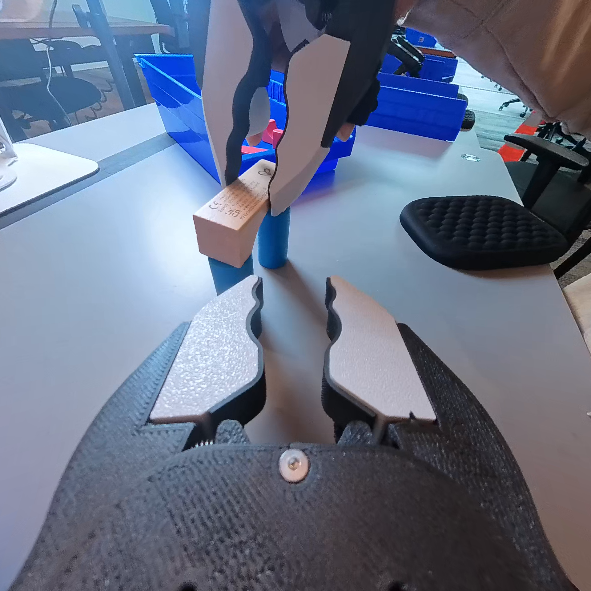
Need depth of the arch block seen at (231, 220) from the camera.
The depth is 14.2 centimetres.
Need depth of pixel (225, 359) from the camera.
The depth is 7.8 centimetres.
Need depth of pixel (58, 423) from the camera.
The depth is 14.8 centimetres.
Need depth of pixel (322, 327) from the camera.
The depth is 20.8 centimetres.
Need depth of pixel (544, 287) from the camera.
The depth is 26.1 centimetres.
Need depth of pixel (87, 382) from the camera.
The depth is 16.5 centimetres.
